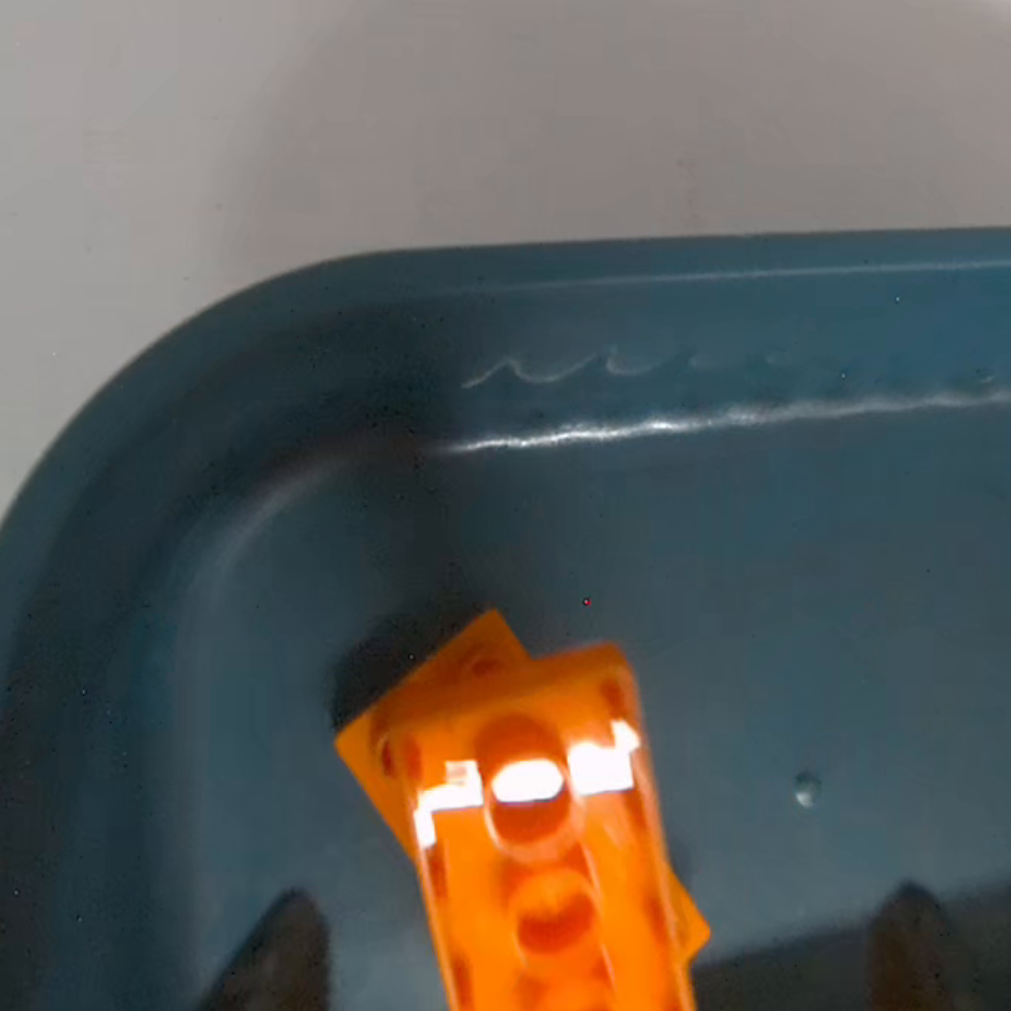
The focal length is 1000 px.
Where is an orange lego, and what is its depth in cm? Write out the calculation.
Location: (500, 761)
Edges: (431, 932), (665, 853)
Apparent size = √((665 - 431)² + (932 - 853)²) = 247 px
Real size ≈ 3.5 cm
Distance from the camera = focal length · real size / apparent size = 1000 · 3.5 / 247 = 14.2 cm
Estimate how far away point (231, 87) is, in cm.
17.8
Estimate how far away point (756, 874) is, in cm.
17.9
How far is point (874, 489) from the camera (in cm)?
19.6
